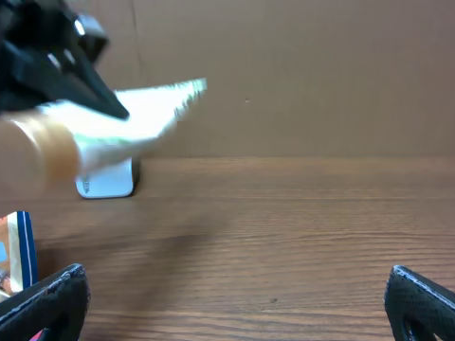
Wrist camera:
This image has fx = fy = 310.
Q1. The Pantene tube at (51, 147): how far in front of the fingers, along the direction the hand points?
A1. 0.092 meters.

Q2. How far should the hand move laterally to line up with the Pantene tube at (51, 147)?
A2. 0.106 meters to the left.

